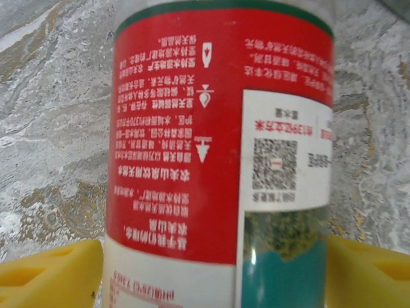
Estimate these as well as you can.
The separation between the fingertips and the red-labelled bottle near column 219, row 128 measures 59 mm.
